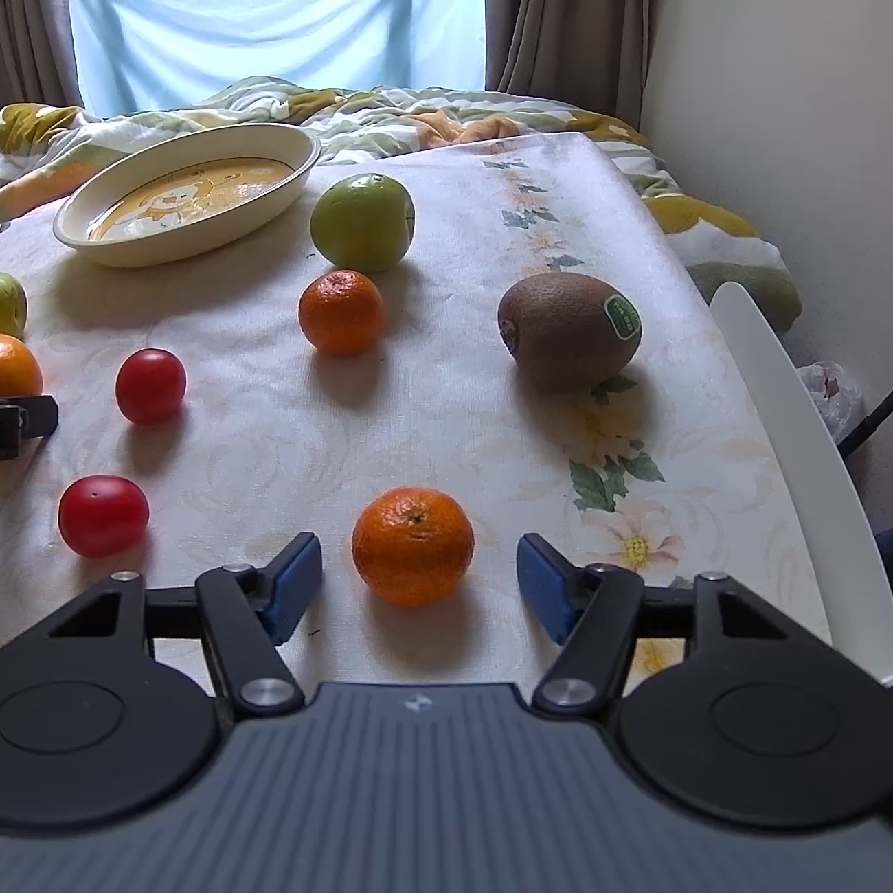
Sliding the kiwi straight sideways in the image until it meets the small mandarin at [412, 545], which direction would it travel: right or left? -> left
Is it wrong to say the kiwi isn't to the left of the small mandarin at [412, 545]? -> no
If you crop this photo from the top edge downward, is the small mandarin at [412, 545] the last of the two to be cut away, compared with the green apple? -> yes
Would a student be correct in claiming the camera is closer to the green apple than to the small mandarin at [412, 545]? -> no
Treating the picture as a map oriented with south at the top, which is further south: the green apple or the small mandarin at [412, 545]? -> the green apple
